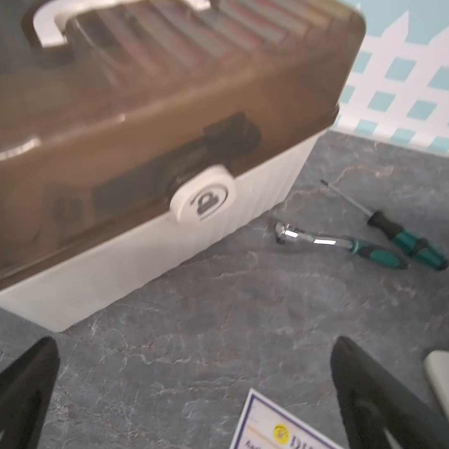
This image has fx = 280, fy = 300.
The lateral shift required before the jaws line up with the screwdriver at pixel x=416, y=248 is 10.1 inches right.
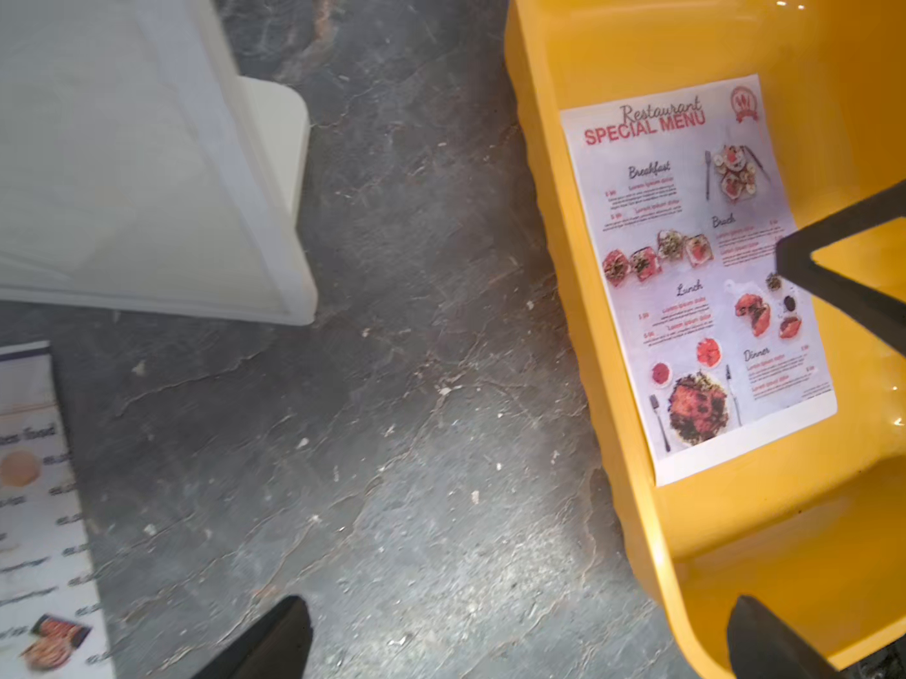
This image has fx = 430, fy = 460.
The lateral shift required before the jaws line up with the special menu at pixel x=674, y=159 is 3.8 inches right.
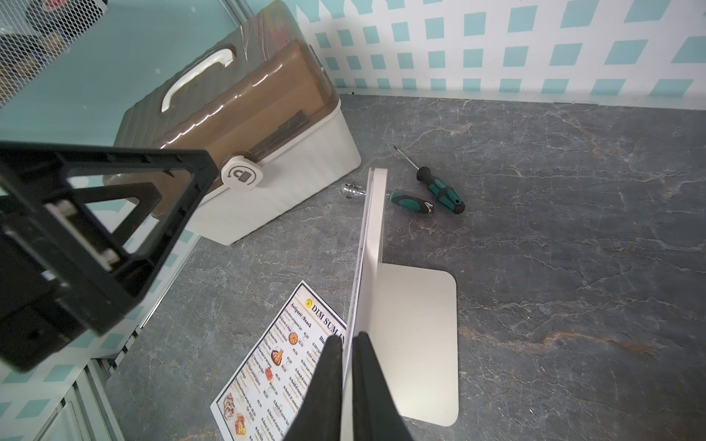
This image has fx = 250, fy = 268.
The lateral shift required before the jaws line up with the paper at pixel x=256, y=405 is 5.0 inches left.
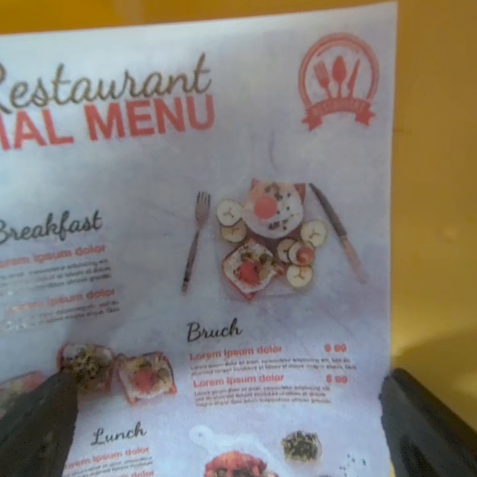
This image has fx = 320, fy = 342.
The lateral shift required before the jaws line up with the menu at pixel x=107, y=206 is 1.4 inches left.
